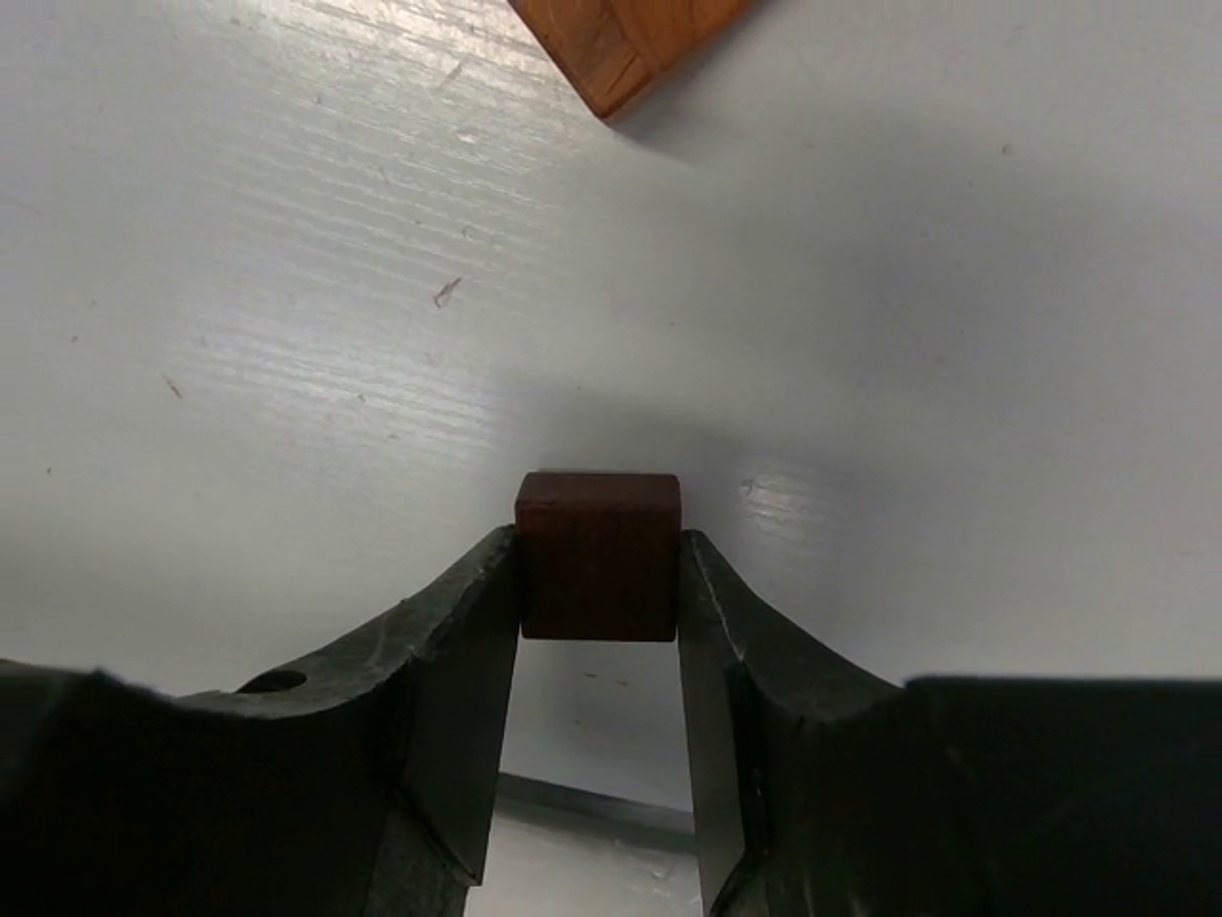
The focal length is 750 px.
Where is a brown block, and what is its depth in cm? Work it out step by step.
Position in the image: (596, 533)
Opposite edges: (595, 638), (599, 474)
Apparent span = √((599 - 595)² + (638 - 474)²) = 164 px
Real span ≈ 3.1 cm
Distance = focal length · real span / apparent span = 750 · 3.1 / 164 = 14.2 cm
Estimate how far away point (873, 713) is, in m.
0.040
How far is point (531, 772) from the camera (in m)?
0.177
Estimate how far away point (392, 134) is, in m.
0.127
